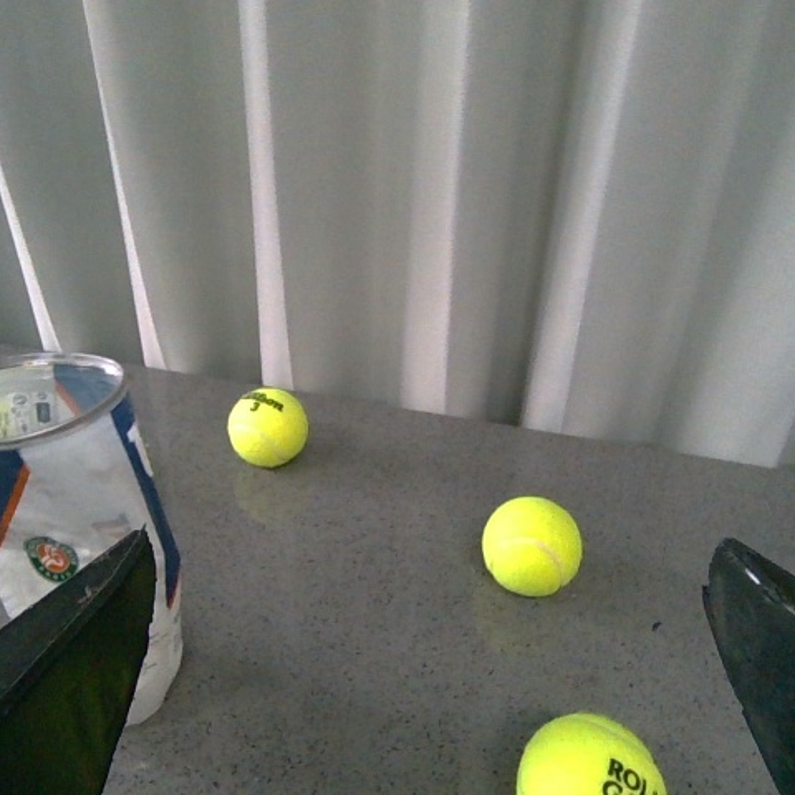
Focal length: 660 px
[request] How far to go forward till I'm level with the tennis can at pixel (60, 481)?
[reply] The approach depth from the fingertips to the tennis can at pixel (60, 481) is about 13.9 cm.
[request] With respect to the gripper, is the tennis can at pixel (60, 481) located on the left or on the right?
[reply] To bring the tool in line with the tennis can at pixel (60, 481), nudge it left.
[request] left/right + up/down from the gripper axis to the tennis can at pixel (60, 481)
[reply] To center the tennis can at pixel (60, 481) on the tool axis, the gripper moves 13.3 cm to the left and 9.0 cm down.
